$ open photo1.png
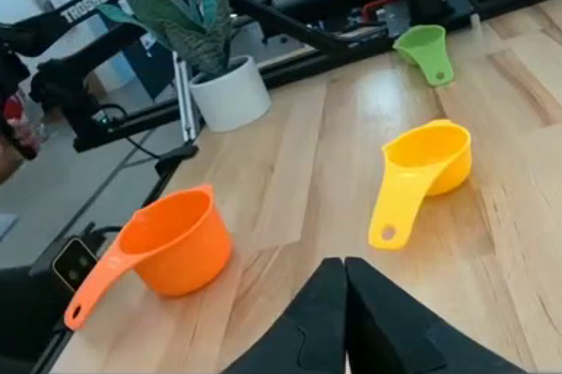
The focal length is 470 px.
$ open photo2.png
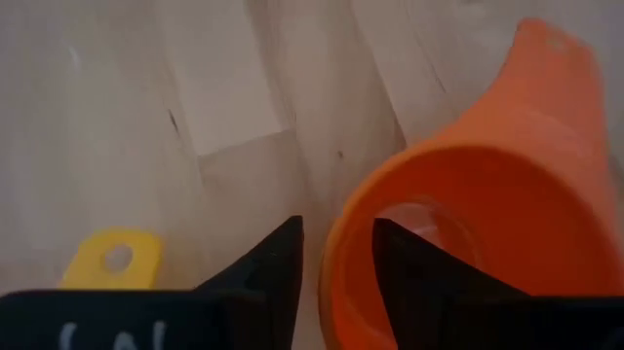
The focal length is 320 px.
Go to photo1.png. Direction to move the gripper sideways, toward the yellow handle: right.
